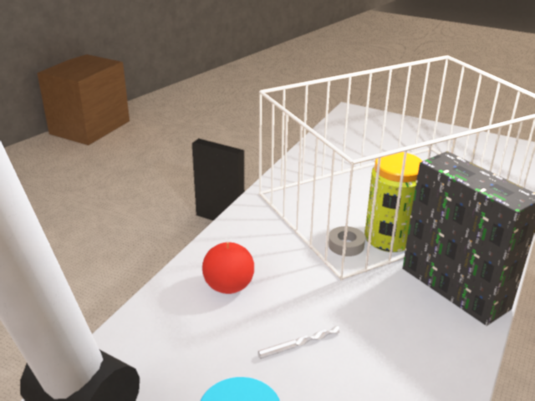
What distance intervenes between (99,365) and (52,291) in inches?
5.11

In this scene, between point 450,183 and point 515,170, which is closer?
point 450,183

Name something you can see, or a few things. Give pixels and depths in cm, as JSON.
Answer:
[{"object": "jar", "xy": [390, 201], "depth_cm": 97.1}]

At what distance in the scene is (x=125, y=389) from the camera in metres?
0.650

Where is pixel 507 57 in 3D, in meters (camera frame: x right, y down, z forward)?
(1.649, -0.984, 4.237)

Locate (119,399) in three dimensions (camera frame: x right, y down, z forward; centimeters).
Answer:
(-15.5, 20.8, 64.5)

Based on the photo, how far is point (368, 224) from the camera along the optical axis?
40.50 inches

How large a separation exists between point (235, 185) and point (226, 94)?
139.2cm

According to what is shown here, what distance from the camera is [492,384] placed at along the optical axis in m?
0.792

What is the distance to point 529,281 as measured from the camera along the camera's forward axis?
86.77 inches

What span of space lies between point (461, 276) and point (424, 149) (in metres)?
0.494

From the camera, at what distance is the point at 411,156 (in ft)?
3.268

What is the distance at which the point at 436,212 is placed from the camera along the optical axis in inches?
35.05

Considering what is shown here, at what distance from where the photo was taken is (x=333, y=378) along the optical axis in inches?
31.40

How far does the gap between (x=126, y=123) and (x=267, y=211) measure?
2314 mm

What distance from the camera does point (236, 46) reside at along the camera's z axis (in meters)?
4.078

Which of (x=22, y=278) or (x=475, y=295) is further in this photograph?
(x=475, y=295)

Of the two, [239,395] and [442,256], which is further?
[442,256]
